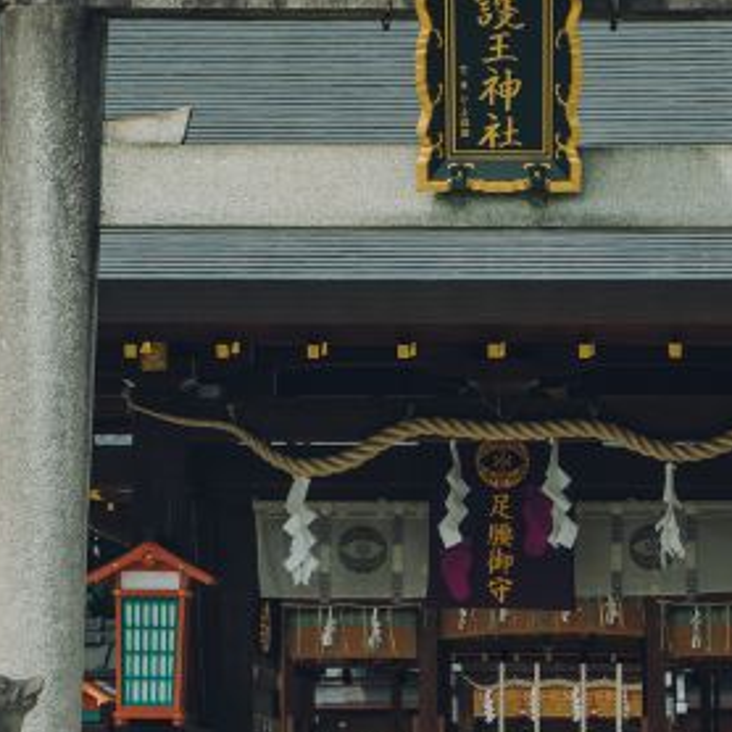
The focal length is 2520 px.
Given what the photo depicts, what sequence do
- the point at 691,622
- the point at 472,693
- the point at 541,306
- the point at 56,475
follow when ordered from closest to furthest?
the point at 56,475 < the point at 541,306 < the point at 691,622 < the point at 472,693

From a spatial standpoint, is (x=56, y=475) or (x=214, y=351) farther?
(x=214, y=351)

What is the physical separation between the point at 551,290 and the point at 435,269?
1.07m

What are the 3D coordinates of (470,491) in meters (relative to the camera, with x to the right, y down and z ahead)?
(0.85, 1.02, 20.64)

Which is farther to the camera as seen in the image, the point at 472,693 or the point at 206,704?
the point at 472,693

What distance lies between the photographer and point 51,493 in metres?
14.4

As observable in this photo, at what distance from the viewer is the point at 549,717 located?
41.5m

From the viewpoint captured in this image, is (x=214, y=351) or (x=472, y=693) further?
(x=472, y=693)

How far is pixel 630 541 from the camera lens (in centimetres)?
2095

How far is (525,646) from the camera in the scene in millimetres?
39417

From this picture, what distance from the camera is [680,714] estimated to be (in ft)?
135

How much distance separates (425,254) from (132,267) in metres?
2.26

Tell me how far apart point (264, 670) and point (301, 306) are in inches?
170

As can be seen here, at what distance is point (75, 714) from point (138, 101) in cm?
855

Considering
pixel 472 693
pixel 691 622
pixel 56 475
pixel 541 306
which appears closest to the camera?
pixel 56 475

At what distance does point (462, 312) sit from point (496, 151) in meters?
4.13

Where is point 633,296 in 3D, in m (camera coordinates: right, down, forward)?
(1.99, -0.52, 18.72)

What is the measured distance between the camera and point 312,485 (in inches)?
829

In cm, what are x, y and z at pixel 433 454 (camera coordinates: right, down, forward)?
(56, 73, 2096)

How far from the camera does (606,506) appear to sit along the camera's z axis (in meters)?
20.9

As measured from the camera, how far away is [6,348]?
14.5 metres

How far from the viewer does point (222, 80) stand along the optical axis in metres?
21.9

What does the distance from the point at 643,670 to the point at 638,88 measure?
762 inches
